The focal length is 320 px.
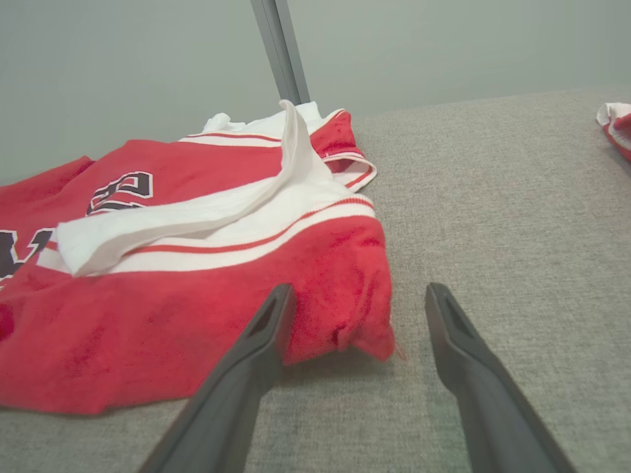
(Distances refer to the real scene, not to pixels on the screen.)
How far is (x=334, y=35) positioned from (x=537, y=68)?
344mm

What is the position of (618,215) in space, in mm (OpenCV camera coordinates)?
(144, -11, 139)

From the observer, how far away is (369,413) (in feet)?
0.33

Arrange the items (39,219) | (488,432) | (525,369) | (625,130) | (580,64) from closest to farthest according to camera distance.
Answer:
(488,432) → (525,369) → (625,130) → (39,219) → (580,64)

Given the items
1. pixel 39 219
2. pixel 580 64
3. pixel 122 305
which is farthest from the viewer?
pixel 580 64

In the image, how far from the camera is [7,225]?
25.1 cm

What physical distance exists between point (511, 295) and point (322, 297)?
77 millimetres

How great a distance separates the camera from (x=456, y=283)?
5.07 inches

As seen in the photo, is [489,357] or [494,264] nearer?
[489,357]

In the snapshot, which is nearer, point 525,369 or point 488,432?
point 488,432

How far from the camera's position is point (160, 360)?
0.12 meters

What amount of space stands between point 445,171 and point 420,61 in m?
0.45

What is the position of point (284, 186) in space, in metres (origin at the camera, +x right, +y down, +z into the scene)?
(-0.014, -0.022, 0.151)

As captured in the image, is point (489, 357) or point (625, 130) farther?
point (625, 130)

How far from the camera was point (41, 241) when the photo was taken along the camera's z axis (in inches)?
8.78

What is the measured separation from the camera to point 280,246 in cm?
11.7

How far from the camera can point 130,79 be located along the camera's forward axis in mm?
680

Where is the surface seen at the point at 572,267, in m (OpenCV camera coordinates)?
(0.106, 0.013, 0.123)

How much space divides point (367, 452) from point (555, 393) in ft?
0.20

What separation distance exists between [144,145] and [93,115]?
608 millimetres

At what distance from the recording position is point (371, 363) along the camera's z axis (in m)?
0.11

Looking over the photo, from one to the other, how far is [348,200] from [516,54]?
586 millimetres

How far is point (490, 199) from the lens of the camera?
166mm
